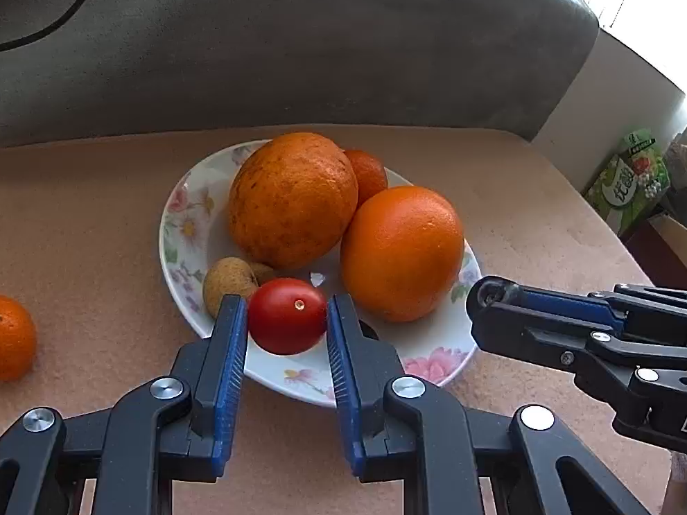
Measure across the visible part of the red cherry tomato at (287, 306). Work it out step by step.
Real size ≈ 2.3 cm
Endpoints: (287, 278), (287, 354)
Apparent size = 354 - 278 = 76 px
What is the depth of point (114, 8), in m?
0.196
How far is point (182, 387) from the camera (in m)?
0.080
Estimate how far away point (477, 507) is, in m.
0.047
